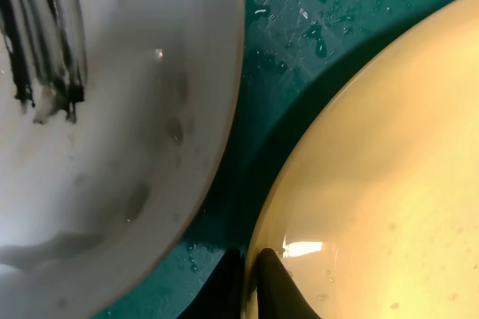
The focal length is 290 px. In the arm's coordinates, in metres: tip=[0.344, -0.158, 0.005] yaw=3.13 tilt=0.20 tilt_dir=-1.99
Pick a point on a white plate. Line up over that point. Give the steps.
White plate: pixel (57, 173)
Where the gripper would land: (248, 262)
Gap right in the image ≈ -0.057 m
Gap up in the image ≈ 0.031 m
Image right, in the arm's axes = (cos(yaw), sin(yaw)) = (cos(3.13), sin(3.13)) = (-1.000, 0.012)
Image up, in the arm's axes = (-sin(yaw), cos(yaw)) = (-0.012, -1.000)
Move = gap right × image right + gap up × image up = -0.057 × (-1.000, 0.012) + 0.031 × (-0.012, -1.000) = (0.057, -0.032) m
New position = tip + move = (0.344, -0.158) + (0.057, -0.032) = (0.401, -0.190) m
Distance to move = √(0.057² + (-0.032)²) = 0.065 m
Lined up already (within 0.02 m)? 0.065 ≥ 0.02, so no
